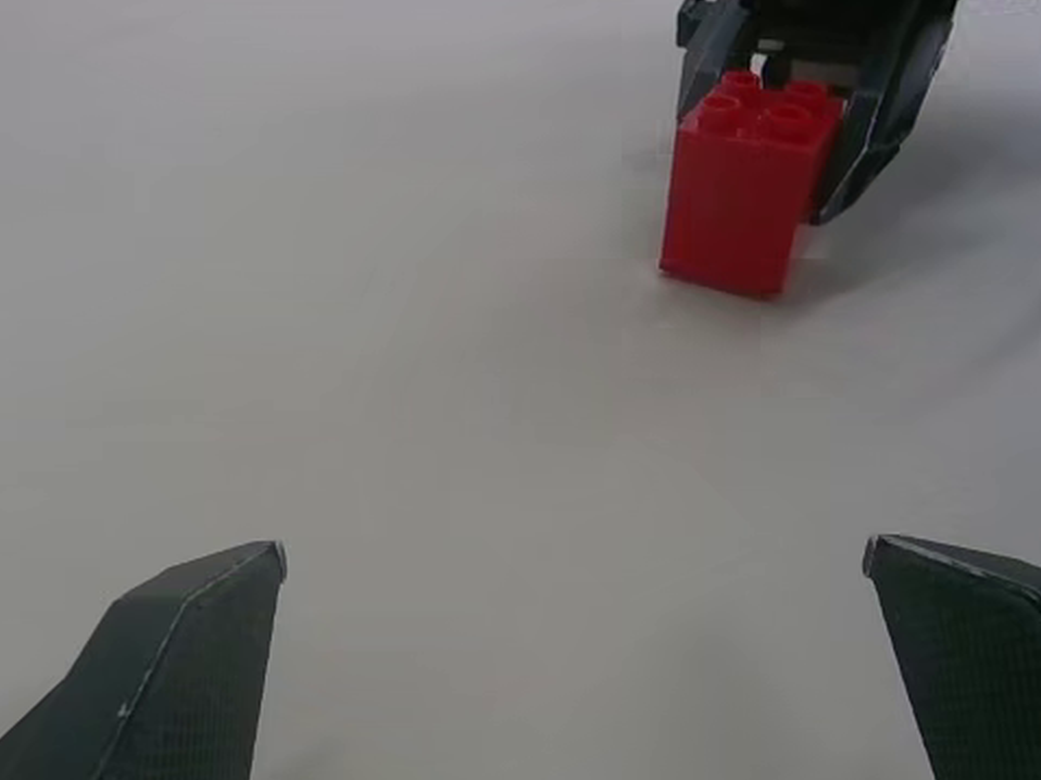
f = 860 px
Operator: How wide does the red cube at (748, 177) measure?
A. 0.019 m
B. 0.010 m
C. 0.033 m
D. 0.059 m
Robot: C
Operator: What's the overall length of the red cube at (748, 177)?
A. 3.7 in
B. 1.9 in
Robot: B
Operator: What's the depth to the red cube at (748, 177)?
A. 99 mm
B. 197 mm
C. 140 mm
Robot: B
